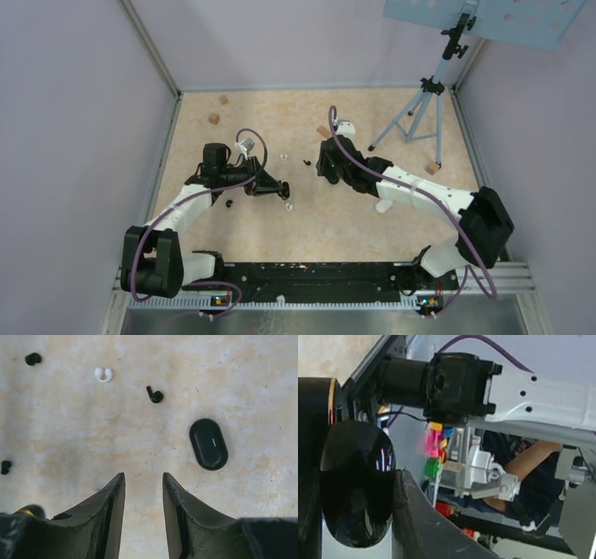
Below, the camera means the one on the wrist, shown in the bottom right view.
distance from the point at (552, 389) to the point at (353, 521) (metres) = 0.457
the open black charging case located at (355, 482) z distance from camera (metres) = 0.126
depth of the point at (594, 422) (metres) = 0.549
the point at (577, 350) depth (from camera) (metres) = 0.869
